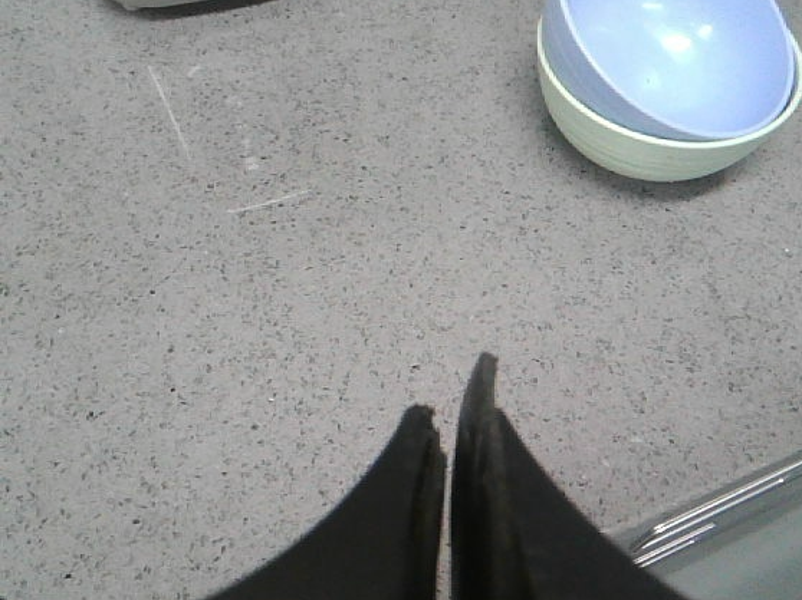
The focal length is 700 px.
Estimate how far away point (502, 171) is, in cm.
37.9
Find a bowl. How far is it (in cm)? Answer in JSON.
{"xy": [684, 62], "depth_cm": 40.7}
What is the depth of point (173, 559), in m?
0.270
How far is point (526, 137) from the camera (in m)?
0.393
